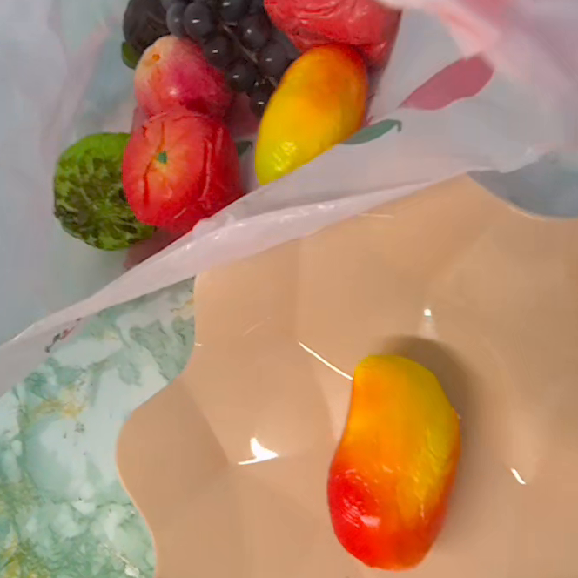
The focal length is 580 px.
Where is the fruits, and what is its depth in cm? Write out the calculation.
Pixel: (206, 97)
Opposite edges: (136, 74), (223, 78)
Size in the image = √((223 − 136)² + (78 − 74)²) = 87 px
Physical size ≈ 5.1 cm
Distance = focal length × physical size ÷ size in the image = 580 × 5.1 ÷ 87 = 34.0 cm
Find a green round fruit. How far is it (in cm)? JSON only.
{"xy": [93, 195], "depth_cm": 36.0}
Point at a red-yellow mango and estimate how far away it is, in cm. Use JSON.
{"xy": [313, 110], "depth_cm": 29.2}
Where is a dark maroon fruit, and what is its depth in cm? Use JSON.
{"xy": [141, 12], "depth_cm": 38.5}
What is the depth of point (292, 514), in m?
0.282
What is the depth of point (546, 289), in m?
0.212
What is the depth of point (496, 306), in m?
0.229
